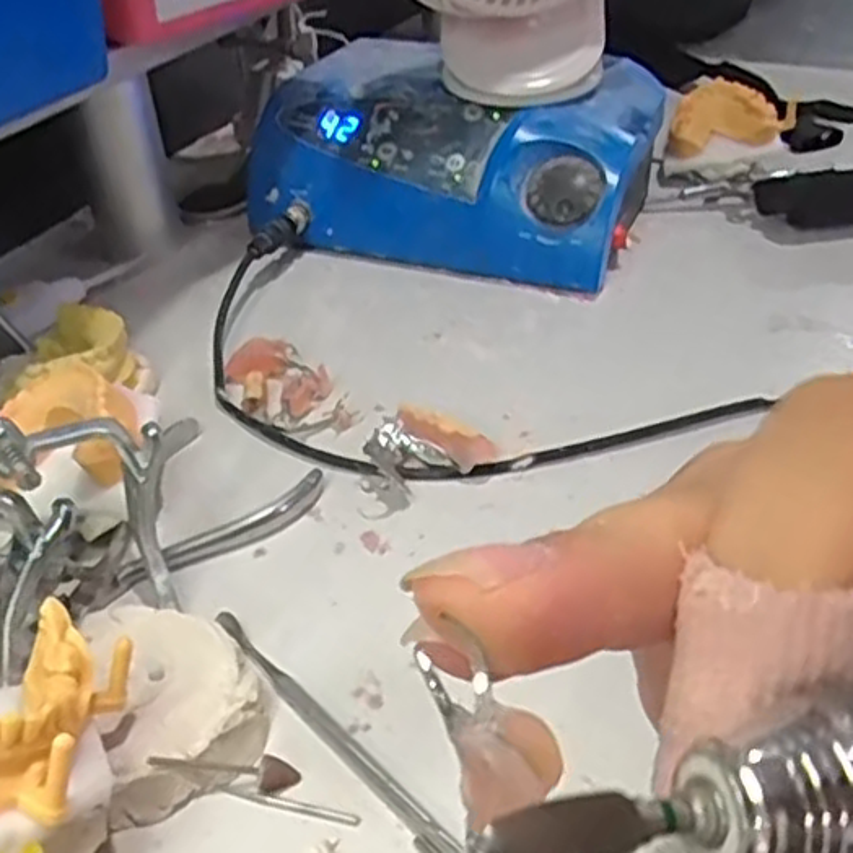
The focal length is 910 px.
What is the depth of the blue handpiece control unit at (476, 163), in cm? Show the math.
Edges: (259, 121), (648, 188)
True size ≈ 24.5 cm
Size in pixels = √((648 - 259)² + (188 - 121)²) = 395 px
Depth = focal length · true size / size in pixels = 910 · 24.5 / 395 = 56.4 cm
